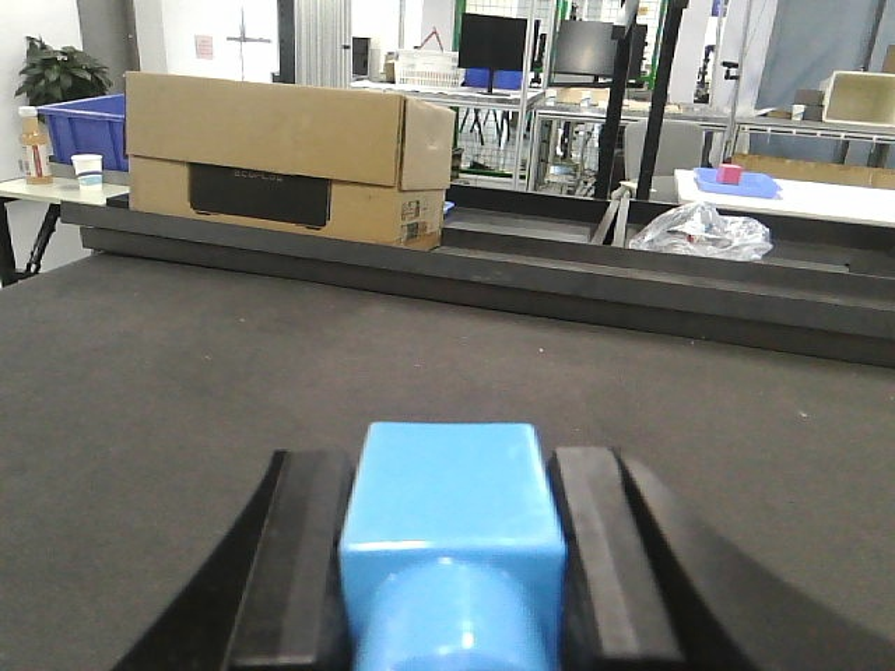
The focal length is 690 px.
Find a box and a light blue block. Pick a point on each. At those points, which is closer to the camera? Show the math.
Box: pixel (281, 157), depth ≈ 102.1 cm
Light blue block: pixel (452, 548), depth ≈ 8.6 cm
Compare the depths: 8.6 < 102.1
Closer: light blue block
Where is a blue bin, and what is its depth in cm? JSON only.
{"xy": [86, 126], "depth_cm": 164.9}
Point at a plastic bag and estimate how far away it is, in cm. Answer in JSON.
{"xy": [691, 229], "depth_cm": 152.0}
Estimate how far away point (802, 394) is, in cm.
79.6
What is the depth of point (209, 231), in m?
1.064
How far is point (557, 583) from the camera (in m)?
0.087
